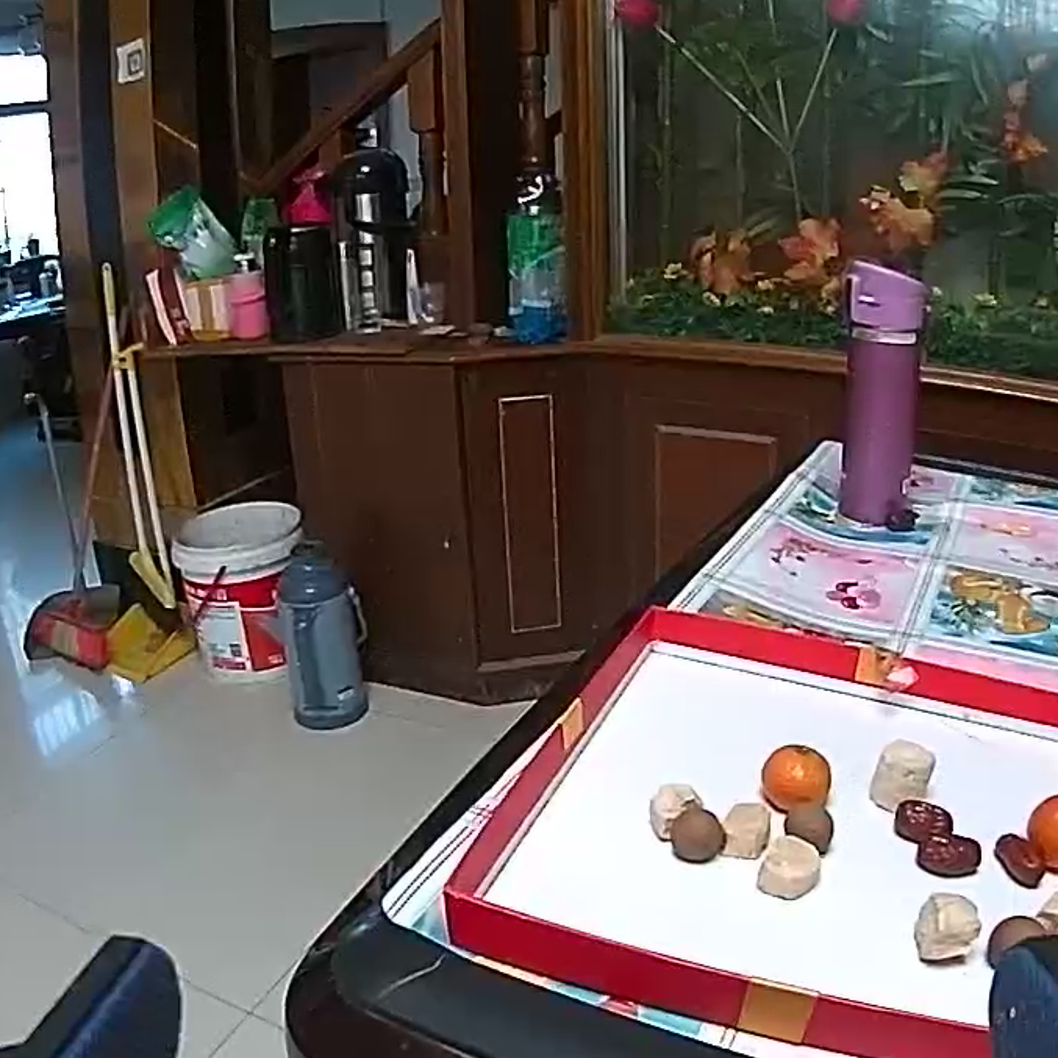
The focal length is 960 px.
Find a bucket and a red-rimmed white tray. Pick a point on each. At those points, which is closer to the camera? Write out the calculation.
Bucket: at (230, 550), depth ≈ 194.6 cm
Red-rimmed white tray: at (569, 888), depth ≈ 39.3 cm
Depths: 39.3 < 194.6
Answer: red-rimmed white tray
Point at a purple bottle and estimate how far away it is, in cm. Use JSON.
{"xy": [882, 394], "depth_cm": 74.5}
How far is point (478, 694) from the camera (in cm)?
196.5
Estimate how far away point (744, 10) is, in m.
1.351
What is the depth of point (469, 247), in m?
1.674
